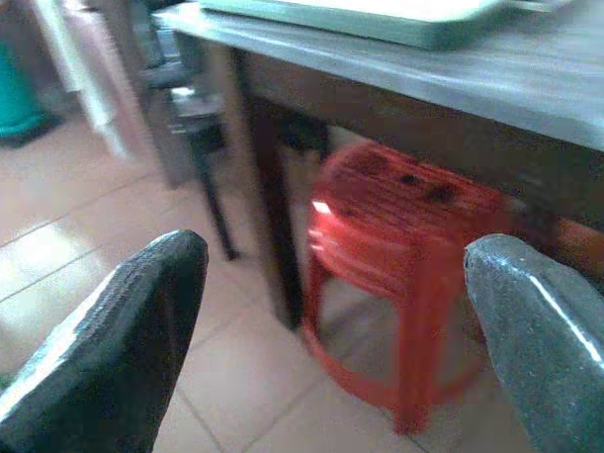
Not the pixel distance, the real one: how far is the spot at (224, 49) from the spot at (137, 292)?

Around 48.1cm, point to point.

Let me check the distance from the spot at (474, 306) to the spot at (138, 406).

It comes to 7.7cm.

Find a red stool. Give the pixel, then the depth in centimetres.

(404, 230), 51.8cm

